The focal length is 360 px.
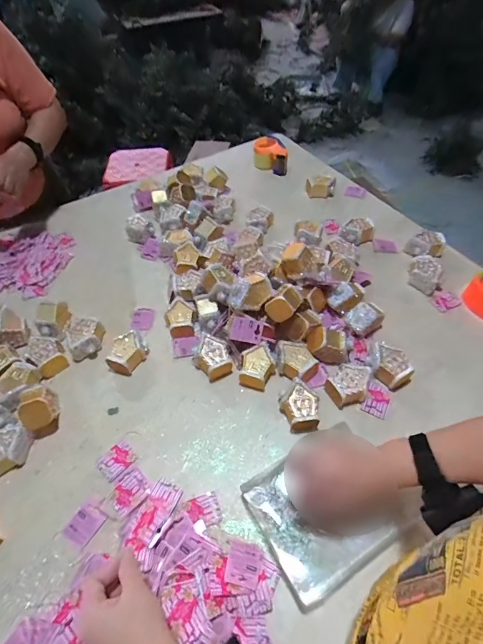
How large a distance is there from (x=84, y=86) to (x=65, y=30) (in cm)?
22.6

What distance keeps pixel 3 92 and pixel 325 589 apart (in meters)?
1.173

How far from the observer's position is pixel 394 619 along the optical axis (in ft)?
1.015

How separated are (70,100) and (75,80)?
0.107 m

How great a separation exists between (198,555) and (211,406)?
23.9 centimetres

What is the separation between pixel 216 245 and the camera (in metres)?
0.876

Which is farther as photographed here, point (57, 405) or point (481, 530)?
point (57, 405)

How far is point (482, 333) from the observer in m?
0.769

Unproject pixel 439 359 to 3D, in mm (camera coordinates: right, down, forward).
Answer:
(369, 70, 663)

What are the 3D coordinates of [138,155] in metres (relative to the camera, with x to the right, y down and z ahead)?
(-0.477, -0.770, 1.645)

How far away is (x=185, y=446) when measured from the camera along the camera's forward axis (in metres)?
0.619

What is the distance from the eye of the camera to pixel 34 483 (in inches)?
23.14

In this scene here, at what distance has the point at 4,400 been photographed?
0.642 metres

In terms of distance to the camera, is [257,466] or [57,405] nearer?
[257,466]

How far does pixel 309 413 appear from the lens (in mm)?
609

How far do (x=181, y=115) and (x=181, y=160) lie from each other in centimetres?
26.1

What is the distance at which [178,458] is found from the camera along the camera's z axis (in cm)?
60.6

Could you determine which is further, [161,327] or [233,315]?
[161,327]

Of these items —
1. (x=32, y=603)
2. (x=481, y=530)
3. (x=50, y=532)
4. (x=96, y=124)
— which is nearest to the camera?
(x=481, y=530)

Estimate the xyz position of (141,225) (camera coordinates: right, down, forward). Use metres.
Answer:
(-0.257, -0.248, 0.918)

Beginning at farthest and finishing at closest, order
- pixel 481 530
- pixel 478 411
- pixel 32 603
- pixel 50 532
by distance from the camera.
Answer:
pixel 478 411 > pixel 50 532 > pixel 32 603 > pixel 481 530

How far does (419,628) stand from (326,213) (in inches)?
36.64

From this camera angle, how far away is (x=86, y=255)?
1.099 meters
